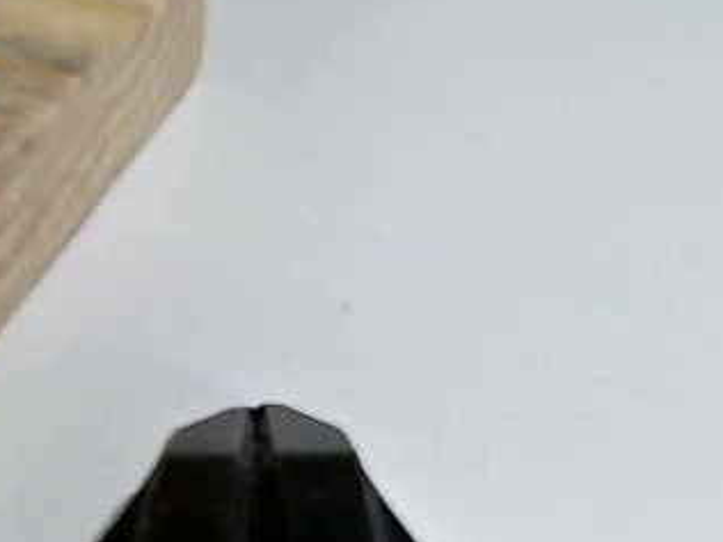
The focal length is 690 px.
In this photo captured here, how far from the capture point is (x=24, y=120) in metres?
0.087

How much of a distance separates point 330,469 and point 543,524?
34 mm

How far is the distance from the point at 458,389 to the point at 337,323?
0.021 m

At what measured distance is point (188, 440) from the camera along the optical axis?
0.278ft

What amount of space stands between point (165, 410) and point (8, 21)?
2.39 inches

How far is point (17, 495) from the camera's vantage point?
75 mm

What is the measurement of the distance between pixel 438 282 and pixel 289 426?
0.046 metres

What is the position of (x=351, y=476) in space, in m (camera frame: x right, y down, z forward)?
(-0.001, 0.024, 0.080)

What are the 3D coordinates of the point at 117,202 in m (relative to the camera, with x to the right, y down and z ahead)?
(-0.041, -0.012, 0.116)

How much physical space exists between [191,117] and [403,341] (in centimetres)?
6.1

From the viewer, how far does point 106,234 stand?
0.362 ft

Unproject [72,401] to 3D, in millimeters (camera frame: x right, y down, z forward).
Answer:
(-38, 17, 86)

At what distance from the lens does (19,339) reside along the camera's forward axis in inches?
3.59

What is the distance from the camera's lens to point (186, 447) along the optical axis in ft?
0.273

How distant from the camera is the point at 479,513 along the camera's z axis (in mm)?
94

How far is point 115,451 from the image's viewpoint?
8.3cm

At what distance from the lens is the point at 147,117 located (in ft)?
0.408
